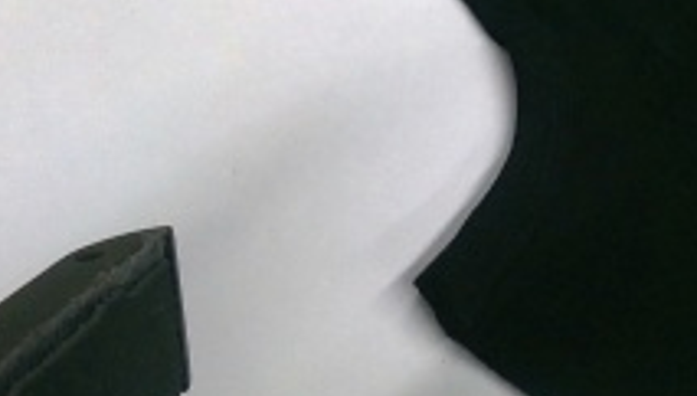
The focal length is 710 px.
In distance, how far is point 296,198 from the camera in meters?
0.19

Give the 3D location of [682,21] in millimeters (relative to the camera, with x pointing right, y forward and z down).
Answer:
(108, 217, -58)

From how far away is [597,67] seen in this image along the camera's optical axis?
20.6cm

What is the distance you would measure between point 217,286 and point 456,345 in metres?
0.06

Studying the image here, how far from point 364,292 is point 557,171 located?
6.3 cm

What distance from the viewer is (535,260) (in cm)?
17.6

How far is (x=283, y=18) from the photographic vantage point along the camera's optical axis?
0.718 ft

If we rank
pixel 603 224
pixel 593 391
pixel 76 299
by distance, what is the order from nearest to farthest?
1. pixel 76 299
2. pixel 593 391
3. pixel 603 224

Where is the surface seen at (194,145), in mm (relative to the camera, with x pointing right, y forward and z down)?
(-39, 197, -14)

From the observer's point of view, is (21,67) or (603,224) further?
(21,67)

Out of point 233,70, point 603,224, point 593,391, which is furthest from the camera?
point 233,70

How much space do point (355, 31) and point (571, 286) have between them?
10.1cm

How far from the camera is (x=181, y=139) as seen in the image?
19.8cm

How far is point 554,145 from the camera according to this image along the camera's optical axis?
0.632 feet

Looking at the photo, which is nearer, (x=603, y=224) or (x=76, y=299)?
(x=76, y=299)

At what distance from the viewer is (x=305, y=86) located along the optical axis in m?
0.21

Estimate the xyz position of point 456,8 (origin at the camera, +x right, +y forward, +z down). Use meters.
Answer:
(0.035, 0.222, -0.060)

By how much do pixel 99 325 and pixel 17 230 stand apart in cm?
12.2

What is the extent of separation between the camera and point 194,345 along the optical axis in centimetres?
17.0

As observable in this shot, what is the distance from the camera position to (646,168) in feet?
0.62

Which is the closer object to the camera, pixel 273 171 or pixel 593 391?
pixel 593 391

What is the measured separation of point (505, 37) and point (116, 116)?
0.11 m
